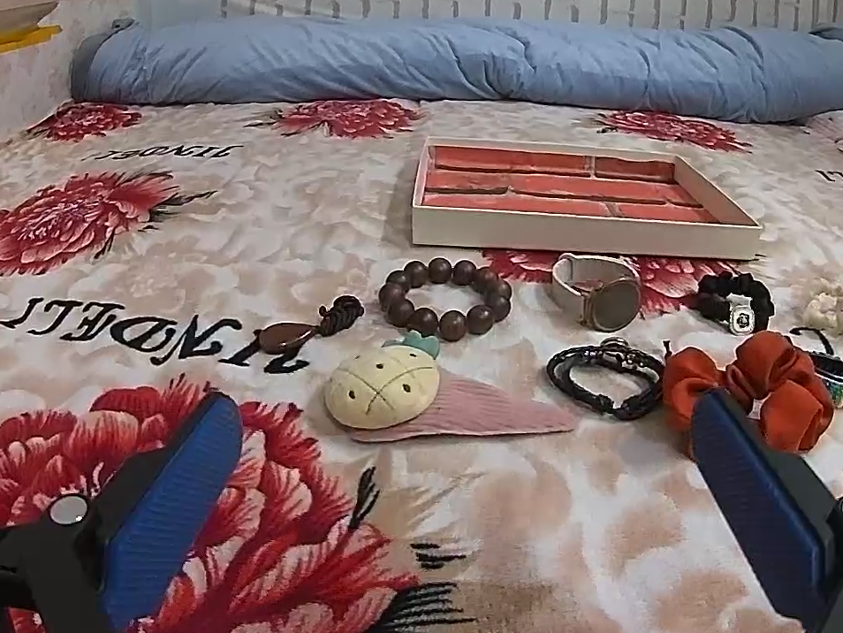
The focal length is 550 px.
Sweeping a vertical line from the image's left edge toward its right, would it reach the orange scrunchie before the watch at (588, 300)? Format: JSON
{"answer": "no"}
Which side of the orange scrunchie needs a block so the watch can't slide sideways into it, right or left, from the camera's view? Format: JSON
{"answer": "left"}
